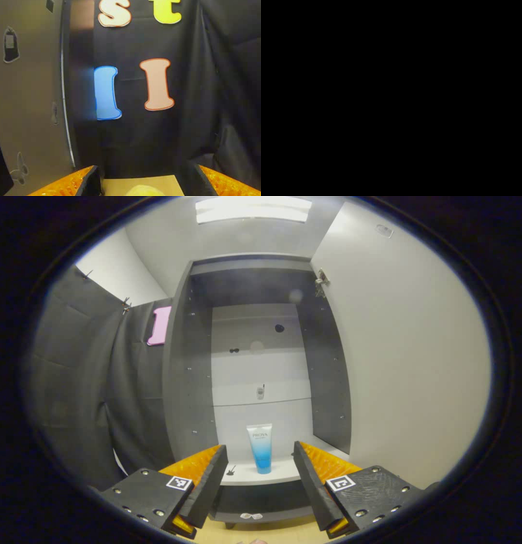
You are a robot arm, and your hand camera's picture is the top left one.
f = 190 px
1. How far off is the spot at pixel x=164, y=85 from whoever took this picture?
91.4 centimeters
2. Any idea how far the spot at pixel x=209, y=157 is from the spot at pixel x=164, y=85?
50.0 centimeters
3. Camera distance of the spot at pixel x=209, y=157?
88.8 centimeters
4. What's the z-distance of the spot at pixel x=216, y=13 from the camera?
73.0 centimeters
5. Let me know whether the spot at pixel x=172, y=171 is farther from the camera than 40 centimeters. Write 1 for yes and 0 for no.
1
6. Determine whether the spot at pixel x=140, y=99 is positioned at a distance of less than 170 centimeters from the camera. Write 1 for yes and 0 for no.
1
